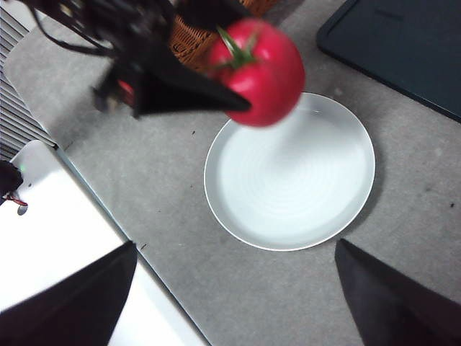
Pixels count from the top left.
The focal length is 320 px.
In the end effector frame, what up/down move lines me up with the tomato?

up by 55 mm

On which side, left or right, of the fingers is the white plate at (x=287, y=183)?

right

Quick one: fingertip distance to the black tray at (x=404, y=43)?

364 mm

